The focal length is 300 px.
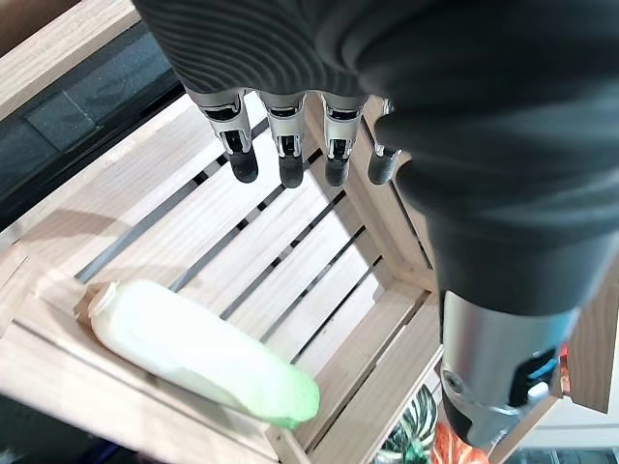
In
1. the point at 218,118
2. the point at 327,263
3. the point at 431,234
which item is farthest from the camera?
the point at 327,263

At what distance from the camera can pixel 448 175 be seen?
0.06 metres

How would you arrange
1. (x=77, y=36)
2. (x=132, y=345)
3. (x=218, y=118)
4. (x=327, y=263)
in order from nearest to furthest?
(x=218, y=118), (x=77, y=36), (x=132, y=345), (x=327, y=263)

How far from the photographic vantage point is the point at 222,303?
1.301ft

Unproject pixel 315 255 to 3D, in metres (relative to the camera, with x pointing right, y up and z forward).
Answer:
(-0.002, -0.007, 0.466)

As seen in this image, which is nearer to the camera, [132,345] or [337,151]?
[337,151]

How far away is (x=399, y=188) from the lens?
72 millimetres

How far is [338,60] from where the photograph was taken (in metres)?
0.06

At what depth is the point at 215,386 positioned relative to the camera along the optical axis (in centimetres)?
32.5

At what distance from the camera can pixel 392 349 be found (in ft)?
1.60

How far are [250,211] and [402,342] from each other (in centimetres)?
31.4

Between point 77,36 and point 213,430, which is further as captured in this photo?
point 213,430

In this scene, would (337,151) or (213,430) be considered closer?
(337,151)

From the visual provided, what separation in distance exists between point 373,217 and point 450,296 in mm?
434

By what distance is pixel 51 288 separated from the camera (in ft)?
0.79

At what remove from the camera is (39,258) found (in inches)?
9.86

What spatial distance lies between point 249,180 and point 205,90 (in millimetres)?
80

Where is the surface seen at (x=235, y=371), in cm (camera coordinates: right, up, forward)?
(-9.1, -13.5, 34.1)

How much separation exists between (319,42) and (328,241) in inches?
16.22

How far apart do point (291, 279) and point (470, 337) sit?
1.243ft

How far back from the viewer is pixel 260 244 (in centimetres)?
40.9

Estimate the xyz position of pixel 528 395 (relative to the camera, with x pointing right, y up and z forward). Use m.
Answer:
(0.057, -0.039, 0.082)

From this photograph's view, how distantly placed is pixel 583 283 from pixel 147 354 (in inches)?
12.24
